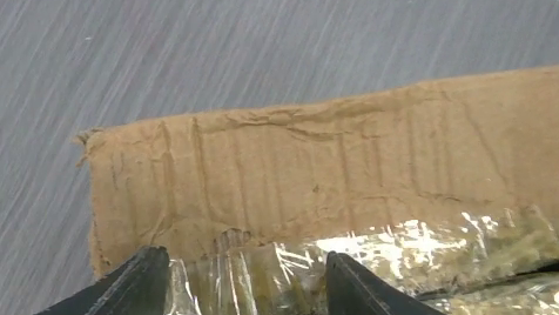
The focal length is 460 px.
With respect to the gripper tips, the lateral displacement of the box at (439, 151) is 6.6 centimeters to the right.
The box appears at a camera distance of 15.4 centimeters.
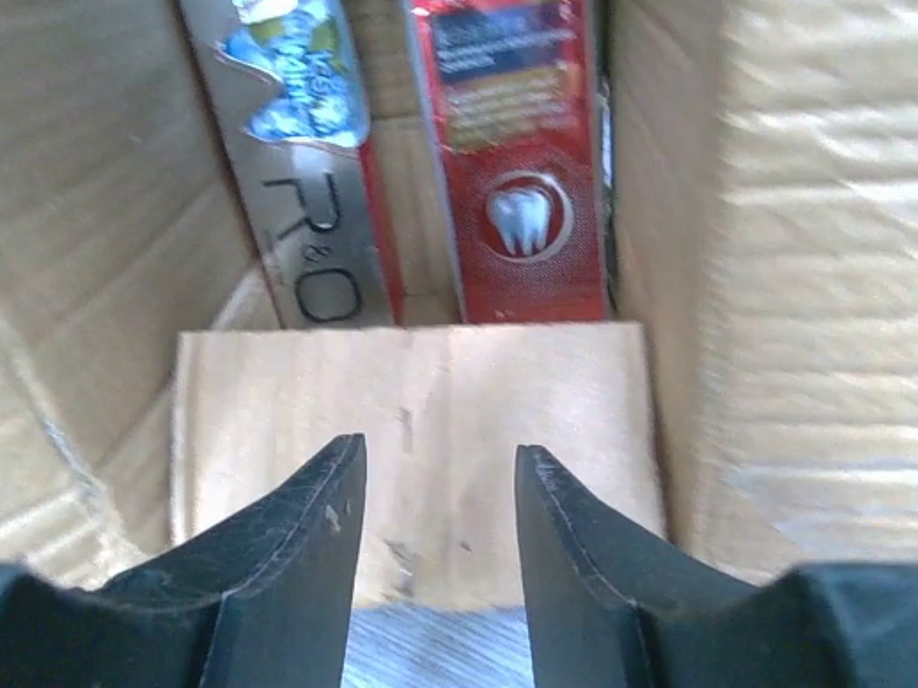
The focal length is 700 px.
With respect to the gripper tips, the lateral displacement of the shiny red toothpaste carton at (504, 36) is 1.9 centimeters to the right.
The shiny red toothpaste carton appears at a camera distance of 20.9 centimeters.
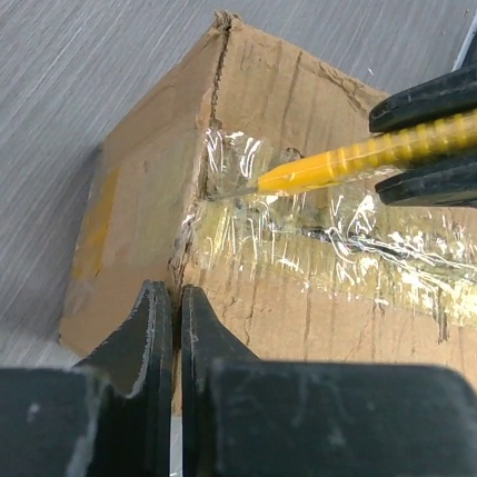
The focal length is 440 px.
With respect to the gripper tips, the lateral displacement of the box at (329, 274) is 6.1 centimeters to the right.
The box appears at a camera distance of 17.1 centimeters.
